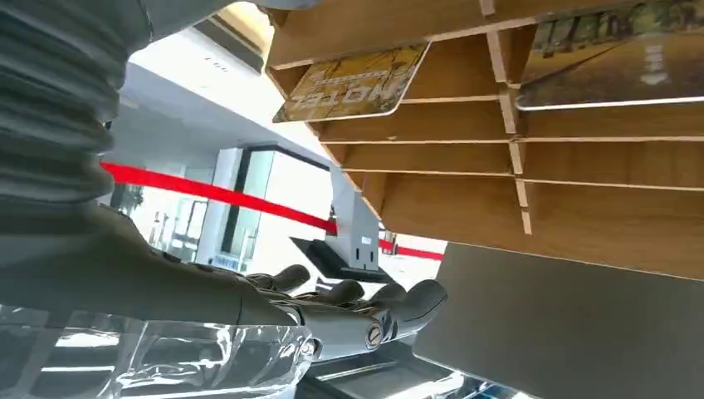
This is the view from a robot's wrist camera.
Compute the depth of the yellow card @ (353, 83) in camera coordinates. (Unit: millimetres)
130 mm.

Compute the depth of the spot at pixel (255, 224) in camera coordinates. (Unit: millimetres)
3707 mm.

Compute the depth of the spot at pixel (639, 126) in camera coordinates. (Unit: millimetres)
124 mm.

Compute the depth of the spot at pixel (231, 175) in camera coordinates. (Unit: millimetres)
4098 mm.

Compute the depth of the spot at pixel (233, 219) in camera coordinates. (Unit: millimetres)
3924 mm.

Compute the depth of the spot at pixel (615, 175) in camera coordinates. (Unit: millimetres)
146 mm.

